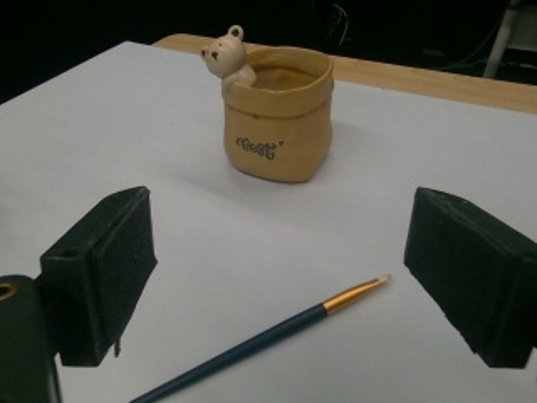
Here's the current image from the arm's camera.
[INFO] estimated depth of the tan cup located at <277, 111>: 0.232 meters.
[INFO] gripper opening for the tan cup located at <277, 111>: 0.072 meters.
